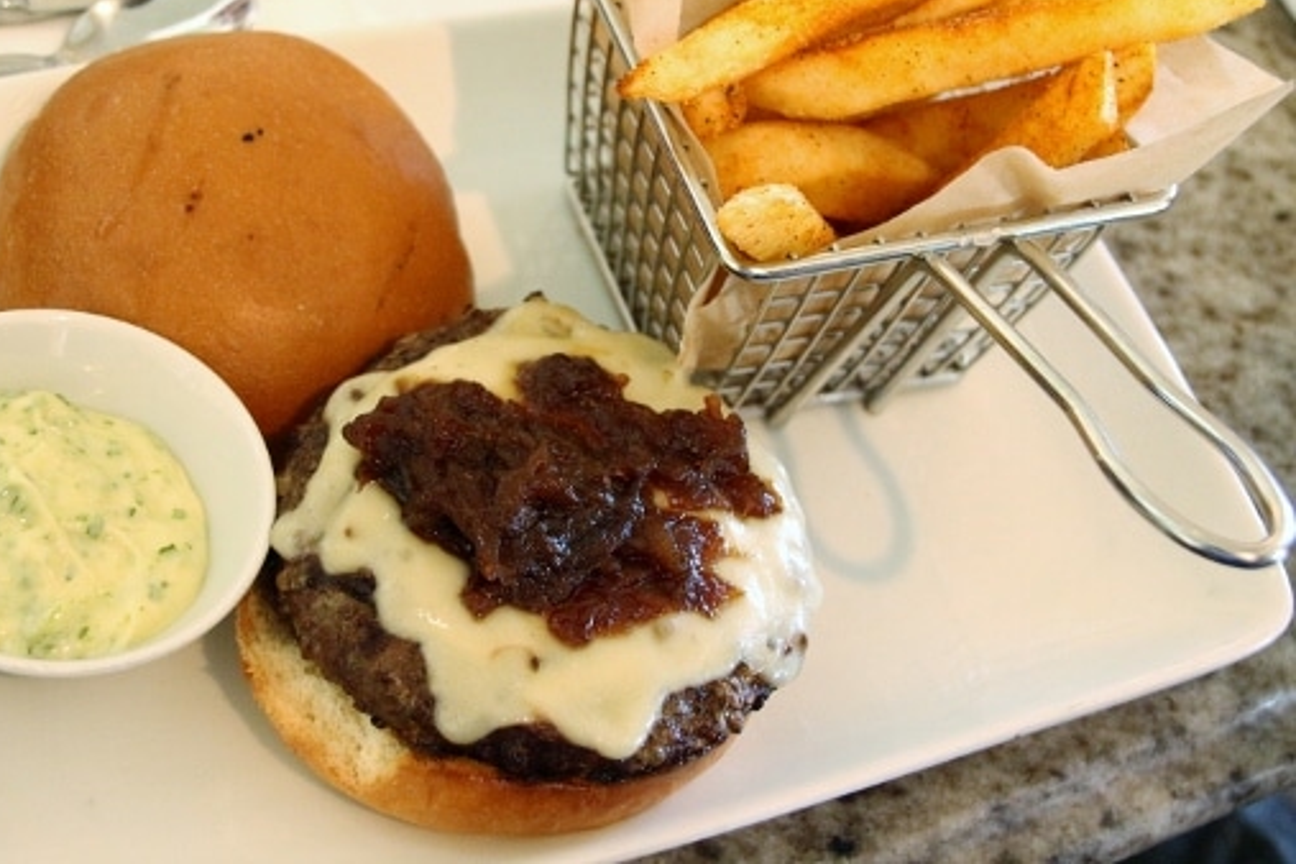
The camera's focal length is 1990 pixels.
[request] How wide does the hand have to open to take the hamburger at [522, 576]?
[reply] About 0.107 metres, judging by the image.
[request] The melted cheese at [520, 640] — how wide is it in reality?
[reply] 0.095 metres
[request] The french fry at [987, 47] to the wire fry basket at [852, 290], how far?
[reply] It's about 0.058 metres.
